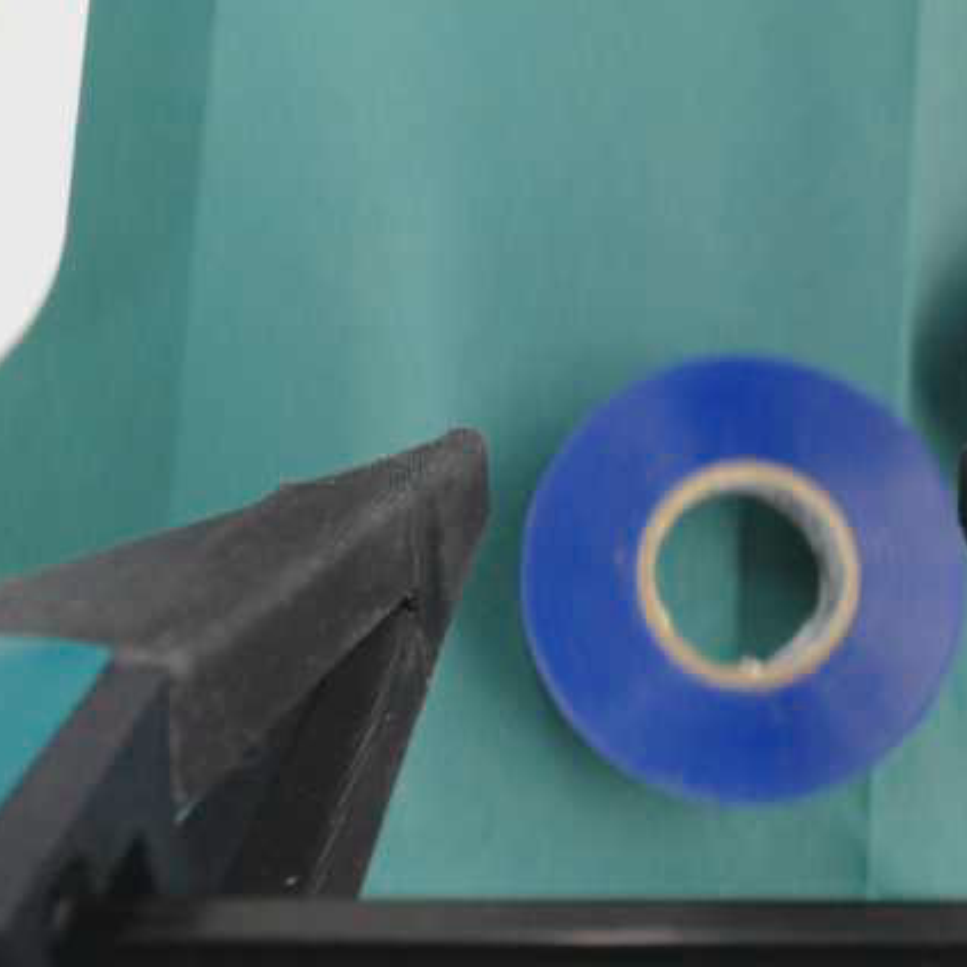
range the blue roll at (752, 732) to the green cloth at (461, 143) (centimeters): 11
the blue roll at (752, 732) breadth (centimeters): 7
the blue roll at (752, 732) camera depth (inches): 9
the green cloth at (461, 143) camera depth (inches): 10
